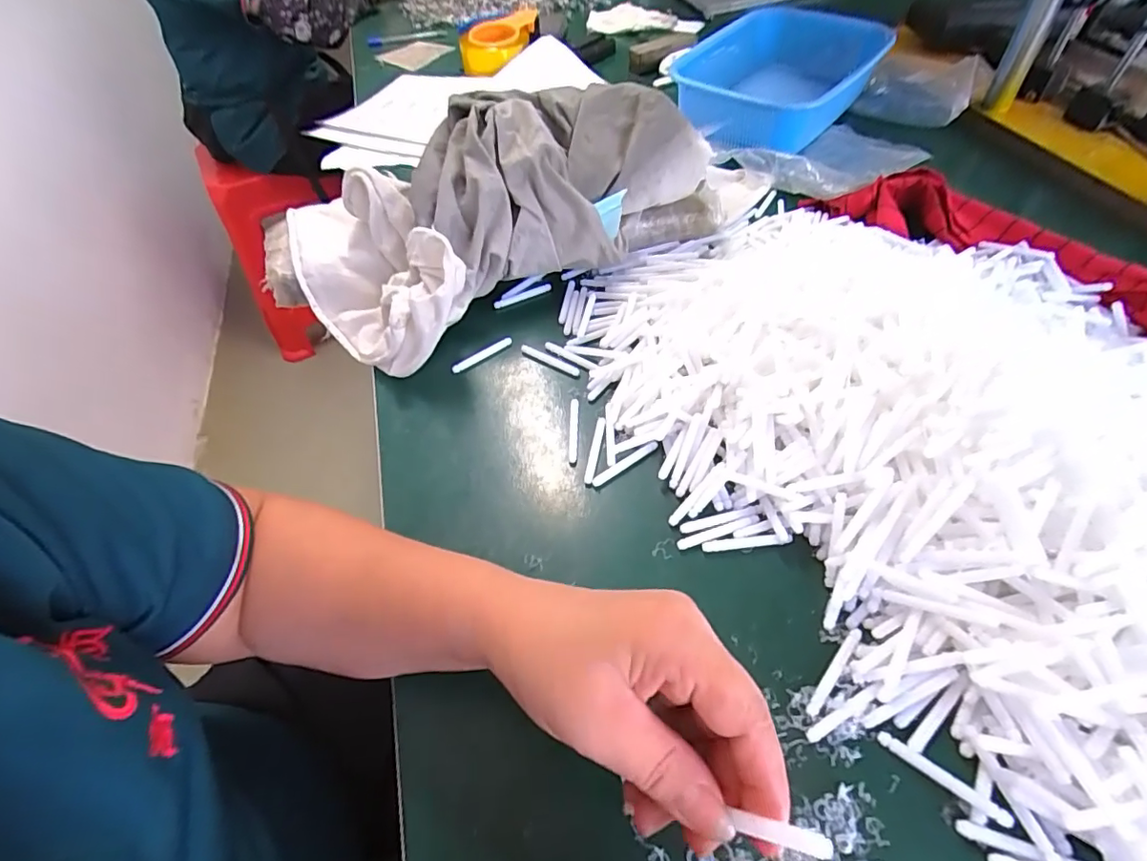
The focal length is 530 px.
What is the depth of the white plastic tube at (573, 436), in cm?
41.8
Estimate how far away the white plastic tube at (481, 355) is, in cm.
46.8
